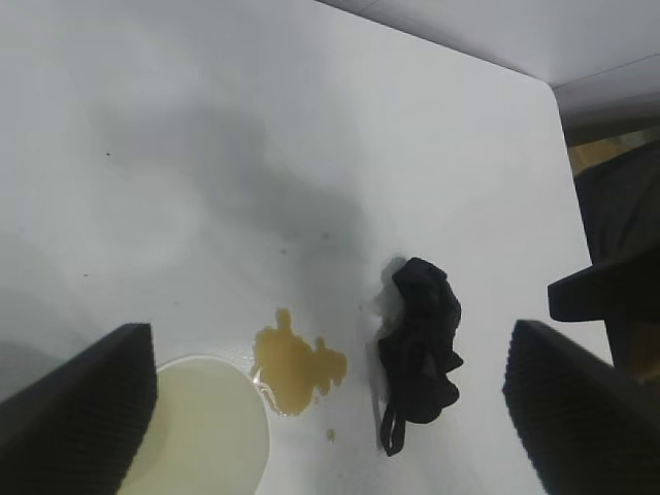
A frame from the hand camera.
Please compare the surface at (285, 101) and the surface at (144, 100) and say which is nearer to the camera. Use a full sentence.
From the camera's viewpoint, the closer of the surface at (285, 101) and the surface at (144, 100) is the surface at (144, 100).
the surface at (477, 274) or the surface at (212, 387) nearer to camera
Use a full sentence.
The nearer to the camera, of the surface at (477, 274) and the surface at (212, 387), is the surface at (212, 387).
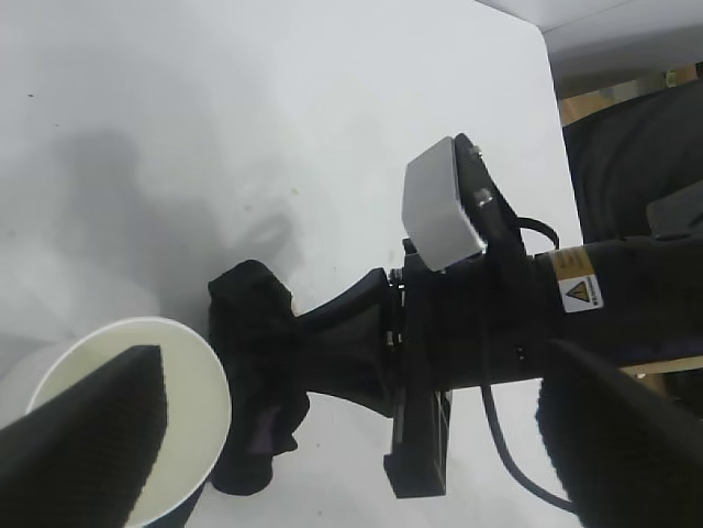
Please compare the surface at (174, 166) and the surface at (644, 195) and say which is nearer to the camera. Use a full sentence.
From the camera's viewpoint, the closer of the surface at (174, 166) and the surface at (644, 195) is the surface at (174, 166).
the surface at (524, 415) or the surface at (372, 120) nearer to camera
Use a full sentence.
The nearer to the camera, of the surface at (524, 415) and the surface at (372, 120), is the surface at (372, 120).
